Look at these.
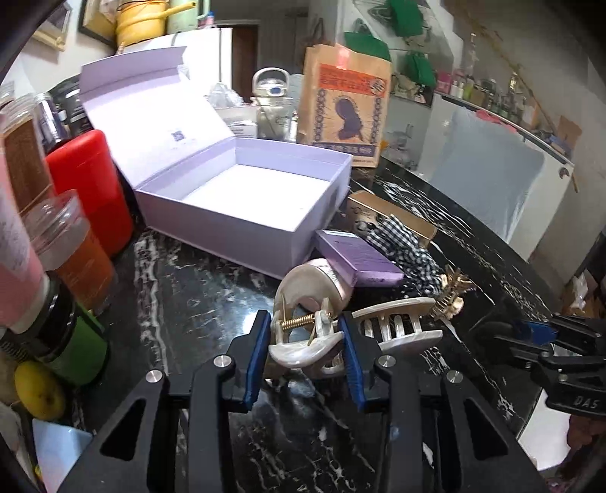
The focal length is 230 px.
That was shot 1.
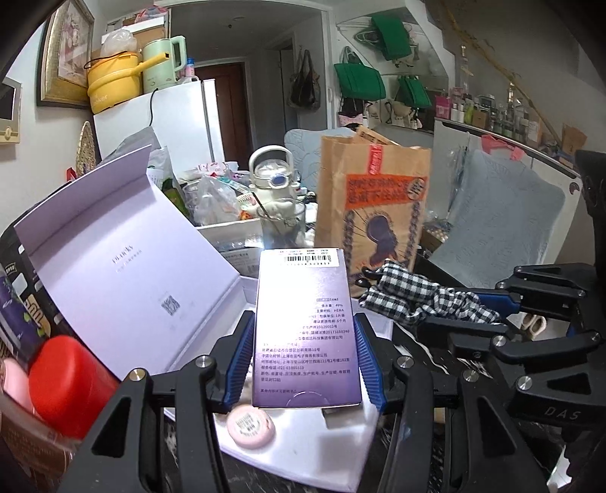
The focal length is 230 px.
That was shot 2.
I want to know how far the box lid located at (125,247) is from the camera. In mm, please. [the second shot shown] around 228 millimetres
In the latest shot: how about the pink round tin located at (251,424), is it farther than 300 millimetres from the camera nope
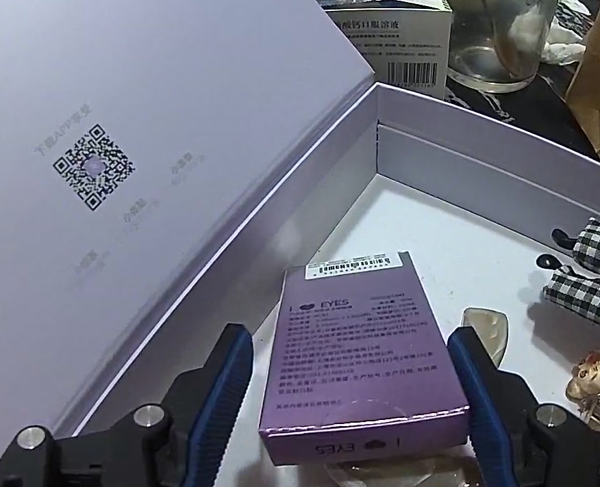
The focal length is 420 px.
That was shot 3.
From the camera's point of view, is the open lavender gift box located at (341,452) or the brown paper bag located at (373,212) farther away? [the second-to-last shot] the brown paper bag
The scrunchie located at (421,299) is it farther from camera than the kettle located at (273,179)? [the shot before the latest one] nope
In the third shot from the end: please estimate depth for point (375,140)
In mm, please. around 403 millimetres
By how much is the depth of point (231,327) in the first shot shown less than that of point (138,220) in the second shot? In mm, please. 74 millimetres
